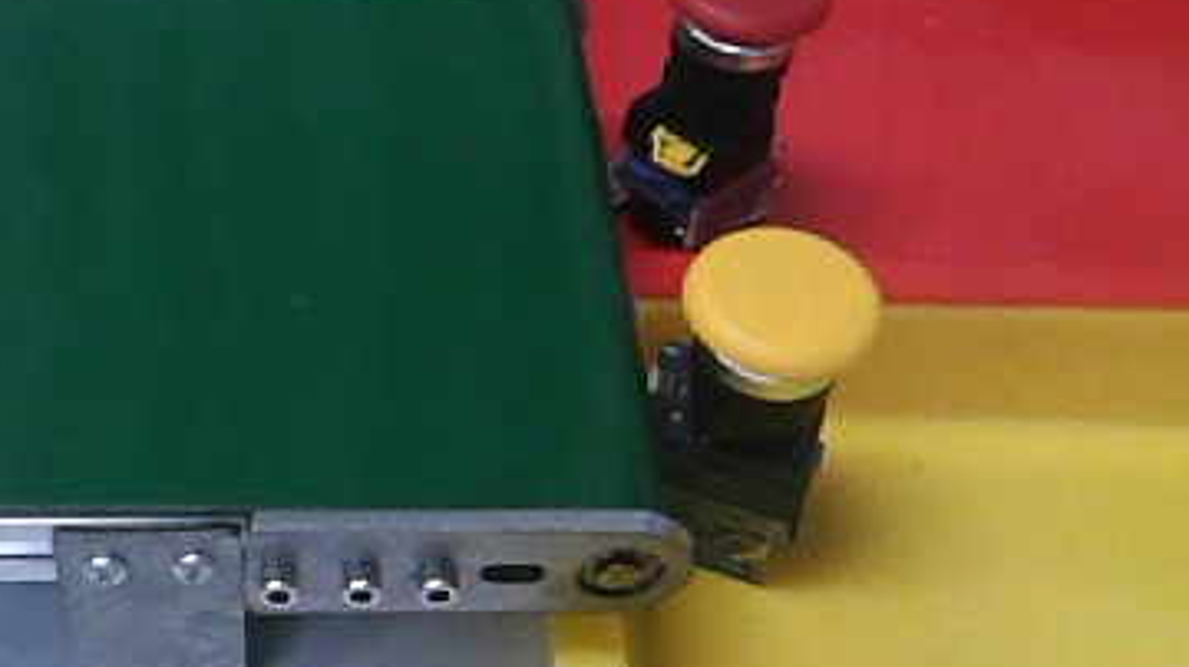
Input: Along the viewing direction, how far away is the red tray?
Output: Depth: 48.4 centimetres.
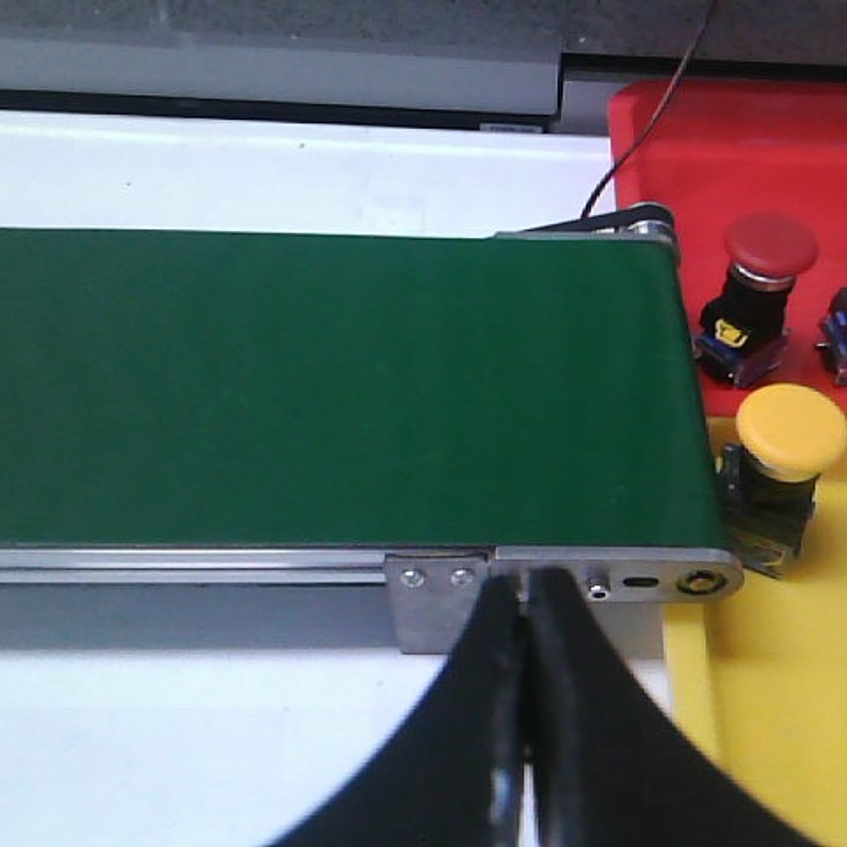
Input: Along the viewing direction, how far away is the yellow button at pixel (x=789, y=424)?
Output: Depth: 29.7 centimetres.
